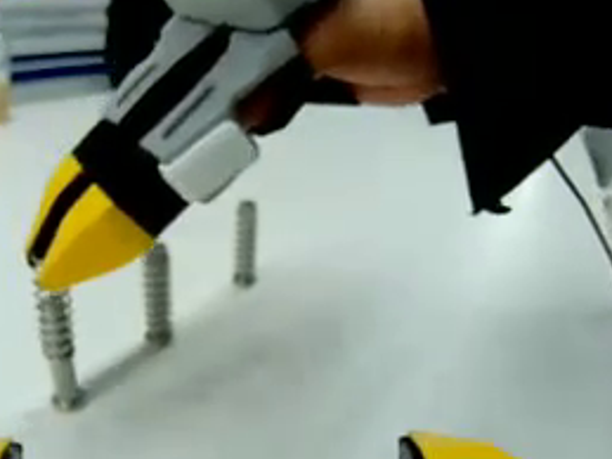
[request] Need depth of the pins at x=62, y=341 from the camera.
[reply] 194 millimetres
[request] Am I right that the point at x=343, y=180 is closer to the camera than the point at x=95, y=242, or not? Write 1 for yes and 0 for no.
[reply] 0
[request] Estimate how far from the lens the point at x=168, y=443 is.
[reply] 199 millimetres
[request] The point at x=350, y=294 is it farther from camera than the point at x=67, y=15? Write 1 for yes and 0 for no.
[reply] 0
[request] Distance between the pins at x=62, y=341 and the point at x=343, y=180 please
[reply] 448 millimetres
